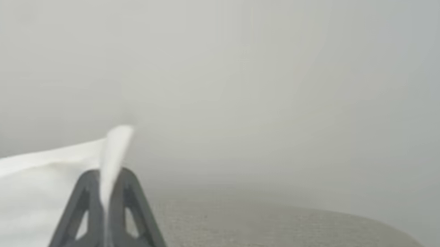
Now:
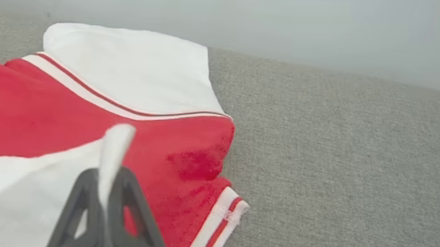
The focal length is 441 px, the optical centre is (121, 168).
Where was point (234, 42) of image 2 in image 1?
[141, 169]
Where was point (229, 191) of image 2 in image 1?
out of view
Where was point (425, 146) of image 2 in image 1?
out of view
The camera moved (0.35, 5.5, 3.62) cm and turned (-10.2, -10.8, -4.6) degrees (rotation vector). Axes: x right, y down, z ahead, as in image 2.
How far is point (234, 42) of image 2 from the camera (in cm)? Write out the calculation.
In image 1: (141, 169)
Lens distortion: small
Without the rotation = (141, 169) rotated by (10.2, 10.8, 4.6) degrees = (230, 94)
Shift in y = 94 - 42 = 52 px
Pixels from centre = 94 - 168 = -74 px
Depth = (focal length · move down - pixels from centre · move ahead) / shift = (441 · 5.5 - (-74) · 3.62) / 52 = (2425.5 - (-267.88)) / 52 = 2693.38 / 52 = 51.8 cm
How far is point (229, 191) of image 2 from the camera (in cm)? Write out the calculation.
In image 1: out of view, so can't triangulate
Depth ≈ 24.8 cm
